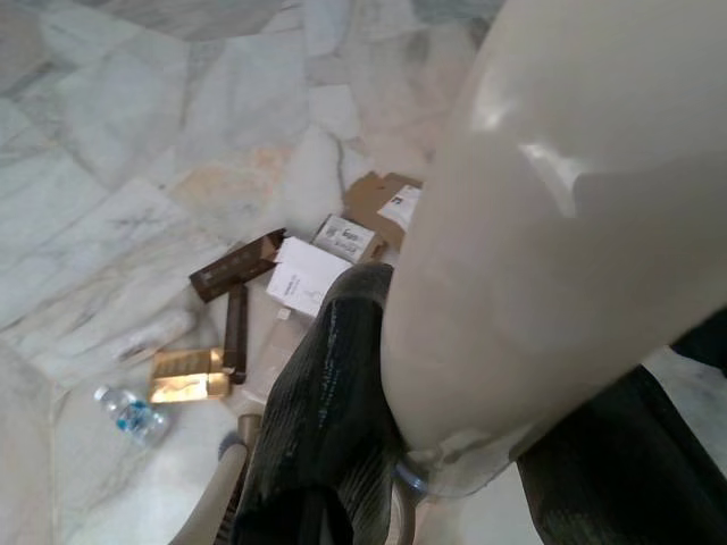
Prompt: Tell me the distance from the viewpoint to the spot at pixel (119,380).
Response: 800mm

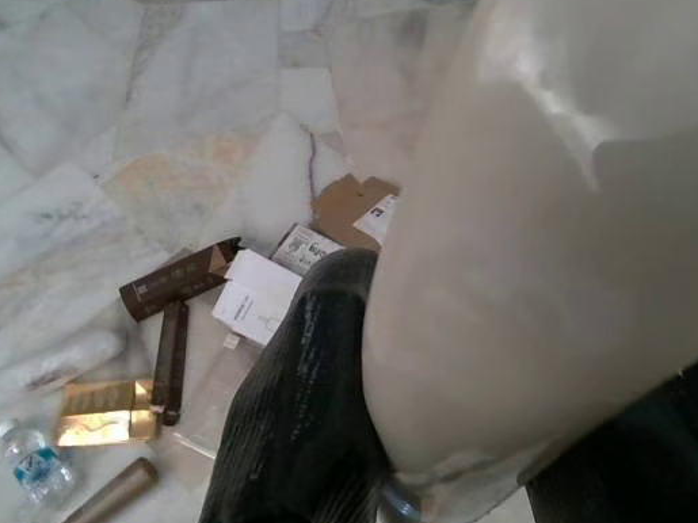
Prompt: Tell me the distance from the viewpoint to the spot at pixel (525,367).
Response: 69mm

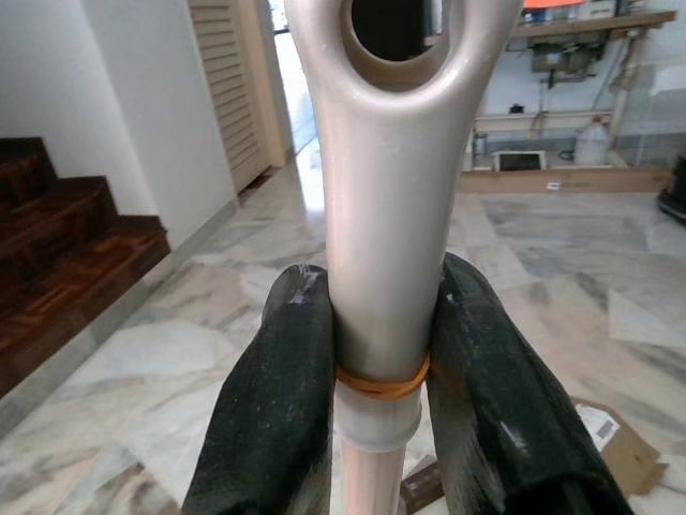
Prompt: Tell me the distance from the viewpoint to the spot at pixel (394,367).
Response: 84mm

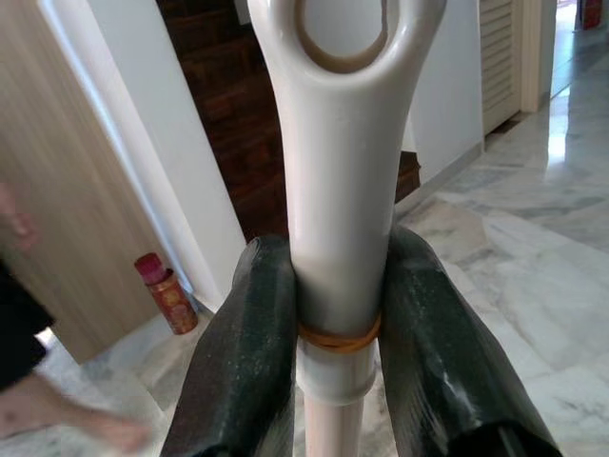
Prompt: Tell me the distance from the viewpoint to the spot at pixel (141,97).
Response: 897mm

